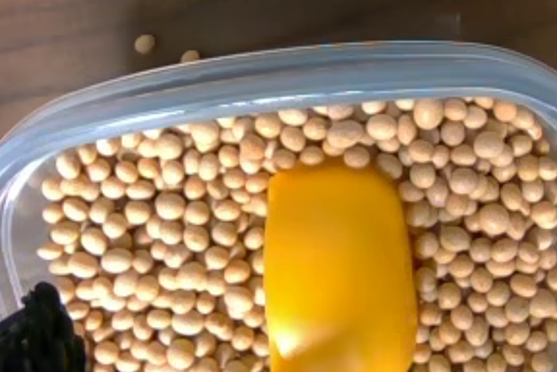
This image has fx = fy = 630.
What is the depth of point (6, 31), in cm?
20.5
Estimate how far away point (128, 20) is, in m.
0.205
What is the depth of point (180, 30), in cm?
20.6
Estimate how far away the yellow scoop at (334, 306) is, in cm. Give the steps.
Actual size ≈ 3.9 cm
Edge pixels: (266, 307), (416, 305)
Size in pixels = √((416 - 266)² + (307 - 305)²) = 150 px
Distance from the camera = focal length · actual size / size in pixels = 630 · 3.9 / 150 = 16.4 cm
